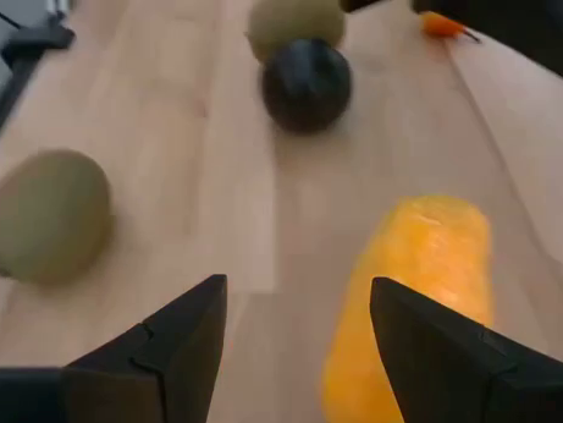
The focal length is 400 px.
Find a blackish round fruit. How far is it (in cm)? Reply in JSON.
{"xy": [305, 75], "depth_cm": 22.9}
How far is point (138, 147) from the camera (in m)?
0.263
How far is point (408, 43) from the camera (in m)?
0.316
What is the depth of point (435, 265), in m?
0.142
